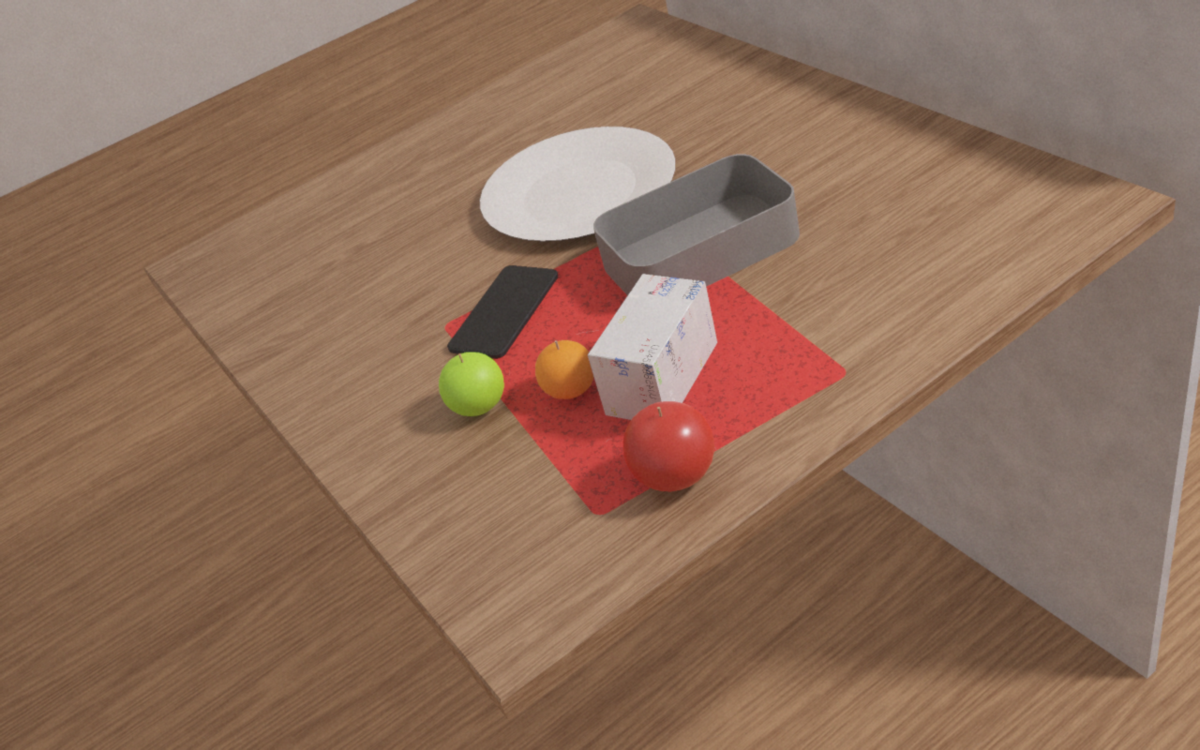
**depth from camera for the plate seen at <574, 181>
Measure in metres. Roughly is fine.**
1.5

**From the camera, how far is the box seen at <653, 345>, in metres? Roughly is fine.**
1.1

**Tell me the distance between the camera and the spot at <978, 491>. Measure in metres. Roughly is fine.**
1.9

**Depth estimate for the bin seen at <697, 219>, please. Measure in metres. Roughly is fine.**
1.4

